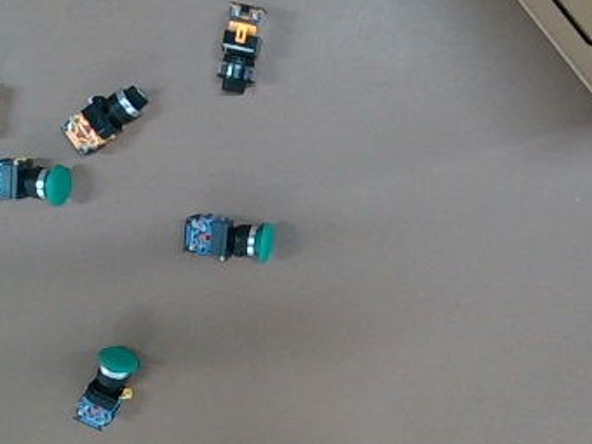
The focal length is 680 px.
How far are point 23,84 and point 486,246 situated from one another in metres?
0.463

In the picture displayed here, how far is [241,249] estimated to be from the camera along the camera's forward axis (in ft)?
2.058

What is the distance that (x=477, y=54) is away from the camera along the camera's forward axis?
60.6cm

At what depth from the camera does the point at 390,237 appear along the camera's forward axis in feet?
2.105

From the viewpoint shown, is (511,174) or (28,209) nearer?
(511,174)

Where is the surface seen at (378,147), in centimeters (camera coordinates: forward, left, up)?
(62.7, -7.8, 7.0)

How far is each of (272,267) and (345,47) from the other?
0.715 ft

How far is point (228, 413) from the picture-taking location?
0.686m

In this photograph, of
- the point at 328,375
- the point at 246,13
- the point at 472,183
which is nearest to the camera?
the point at 246,13

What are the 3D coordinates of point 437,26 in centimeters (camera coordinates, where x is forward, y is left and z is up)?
(60.4, -12.9, 17.7)

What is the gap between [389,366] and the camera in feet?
2.181

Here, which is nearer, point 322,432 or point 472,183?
point 472,183

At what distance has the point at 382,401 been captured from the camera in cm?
67.2

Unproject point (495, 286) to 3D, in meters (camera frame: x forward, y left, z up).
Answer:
(0.642, -0.193, -0.062)

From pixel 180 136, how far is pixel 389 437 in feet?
1.192

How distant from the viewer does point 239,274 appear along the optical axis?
65.9 cm

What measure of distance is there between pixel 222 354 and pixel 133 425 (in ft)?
0.400

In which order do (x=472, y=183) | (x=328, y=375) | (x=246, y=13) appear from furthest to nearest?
(x=328, y=375) > (x=472, y=183) > (x=246, y=13)

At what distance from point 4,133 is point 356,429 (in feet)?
1.471

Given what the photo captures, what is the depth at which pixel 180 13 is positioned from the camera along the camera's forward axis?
619mm

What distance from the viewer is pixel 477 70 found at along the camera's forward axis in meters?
0.608

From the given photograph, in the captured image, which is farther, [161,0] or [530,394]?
[530,394]

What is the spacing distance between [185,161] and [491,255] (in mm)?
305
